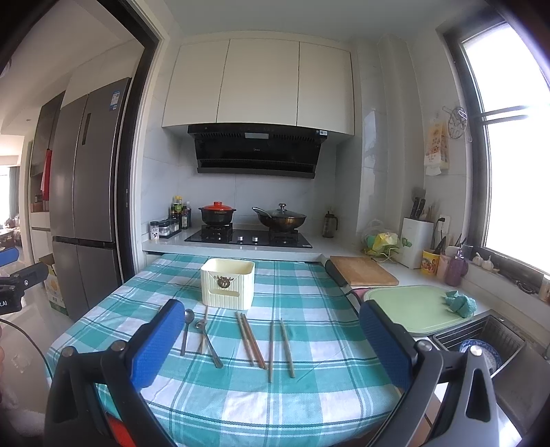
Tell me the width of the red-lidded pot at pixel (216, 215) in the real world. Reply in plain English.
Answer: From the image, the width of the red-lidded pot at pixel (216, 215) is estimated at 0.206 metres.
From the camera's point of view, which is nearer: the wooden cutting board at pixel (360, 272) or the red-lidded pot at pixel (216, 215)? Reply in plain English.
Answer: Looking at the wooden cutting board at pixel (360, 272) and the red-lidded pot at pixel (216, 215), the camera sits closer to the wooden cutting board.
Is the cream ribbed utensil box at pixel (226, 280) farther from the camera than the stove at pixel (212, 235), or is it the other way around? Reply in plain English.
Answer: Seen from the camera, of the cream ribbed utensil box at pixel (226, 280) and the stove at pixel (212, 235) the further one is the stove.
